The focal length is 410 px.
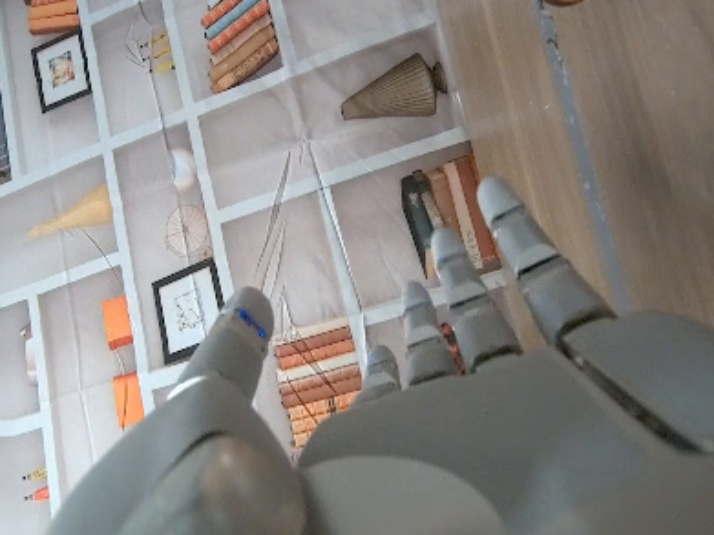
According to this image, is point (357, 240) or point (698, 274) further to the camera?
point (357, 240)

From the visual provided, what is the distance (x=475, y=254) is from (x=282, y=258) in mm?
241

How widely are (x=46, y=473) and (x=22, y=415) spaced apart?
0.279ft

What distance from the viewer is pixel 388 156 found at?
517mm

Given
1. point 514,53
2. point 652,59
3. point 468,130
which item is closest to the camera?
point 652,59

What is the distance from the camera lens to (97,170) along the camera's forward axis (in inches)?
22.97

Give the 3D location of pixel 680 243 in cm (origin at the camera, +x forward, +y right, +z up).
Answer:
(17.4, 13.3, 0.9)

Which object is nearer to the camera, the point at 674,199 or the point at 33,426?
the point at 674,199

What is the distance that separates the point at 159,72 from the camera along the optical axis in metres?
0.585

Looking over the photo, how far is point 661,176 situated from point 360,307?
357 mm

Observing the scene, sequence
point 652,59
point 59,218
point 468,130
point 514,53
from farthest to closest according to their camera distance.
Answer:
1. point 59,218
2. point 468,130
3. point 514,53
4. point 652,59

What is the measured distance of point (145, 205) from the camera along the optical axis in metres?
0.562

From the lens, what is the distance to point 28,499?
53.6cm

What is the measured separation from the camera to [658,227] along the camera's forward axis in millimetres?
185

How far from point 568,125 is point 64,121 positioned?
68.7cm

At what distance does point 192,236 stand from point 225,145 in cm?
12.4

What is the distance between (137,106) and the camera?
58.4 centimetres

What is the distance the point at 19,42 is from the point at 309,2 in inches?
19.30

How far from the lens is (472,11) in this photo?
1.267ft

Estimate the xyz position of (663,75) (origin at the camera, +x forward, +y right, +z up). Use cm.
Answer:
(16.2, 11.7, 6.7)

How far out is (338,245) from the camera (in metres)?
0.513

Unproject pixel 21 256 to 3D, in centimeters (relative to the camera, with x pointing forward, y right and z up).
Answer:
(58.9, -50.6, 1.5)

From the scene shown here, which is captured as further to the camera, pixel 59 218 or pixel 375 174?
pixel 59 218
